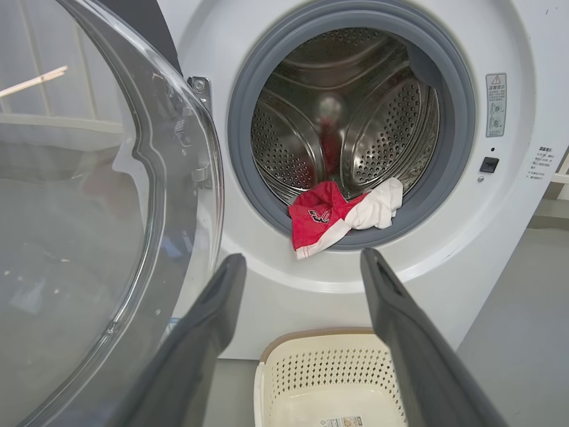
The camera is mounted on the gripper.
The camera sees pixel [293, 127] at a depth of 66 centimetres.
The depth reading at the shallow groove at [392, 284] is 8 centimetres.
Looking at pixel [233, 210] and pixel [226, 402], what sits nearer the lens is pixel [233, 210].
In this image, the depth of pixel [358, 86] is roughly 60 centimetres.
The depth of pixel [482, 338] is 66 centimetres.
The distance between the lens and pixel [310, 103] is 63 centimetres.
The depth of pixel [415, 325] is 7 centimetres.
